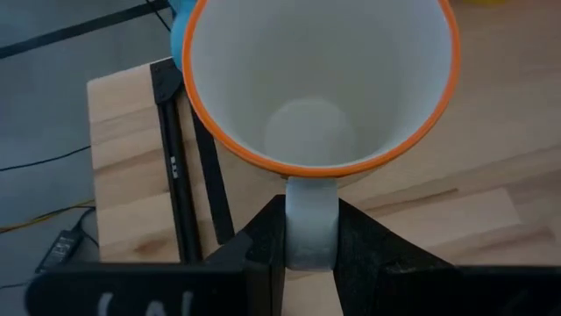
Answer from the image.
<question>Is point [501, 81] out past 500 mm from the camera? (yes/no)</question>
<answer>No</answer>
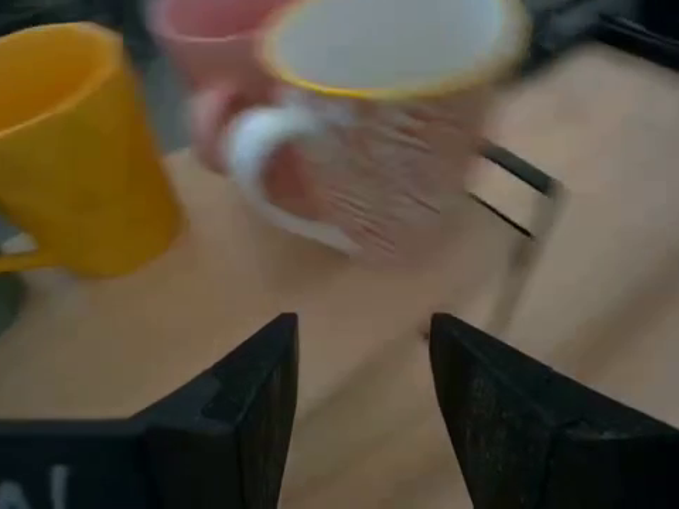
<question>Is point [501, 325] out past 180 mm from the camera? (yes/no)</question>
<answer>Yes</answer>
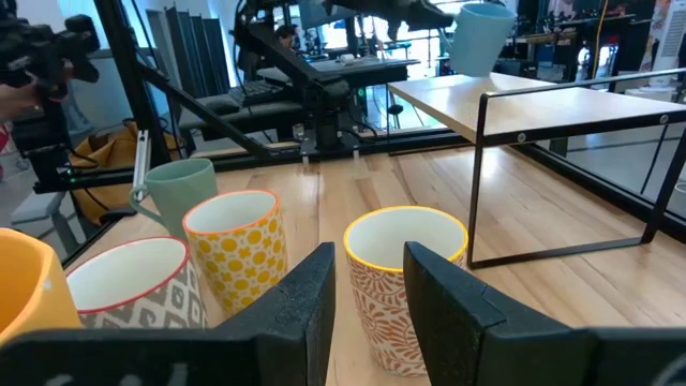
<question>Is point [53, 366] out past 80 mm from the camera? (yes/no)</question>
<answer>No</answer>
